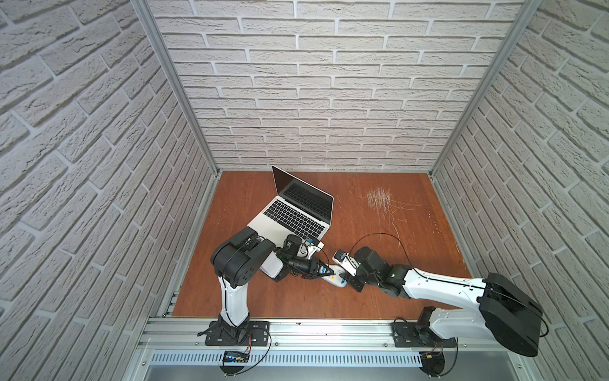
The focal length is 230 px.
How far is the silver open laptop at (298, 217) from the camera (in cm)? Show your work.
Endpoints: (268, 202), (327, 232)
Physical size ≈ 30.9 cm
Size in pixels = √((327 − 268)² + (232 − 202)²) = 66 px
Depth = focal length × physical size / size in pixels = 230 × 30.9 / 66 = 107.7 cm
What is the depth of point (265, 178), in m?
1.20
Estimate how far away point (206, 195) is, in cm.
118.3
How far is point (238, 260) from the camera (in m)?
0.51
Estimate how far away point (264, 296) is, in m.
0.84
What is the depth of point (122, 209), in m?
0.66
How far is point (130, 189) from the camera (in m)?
0.68
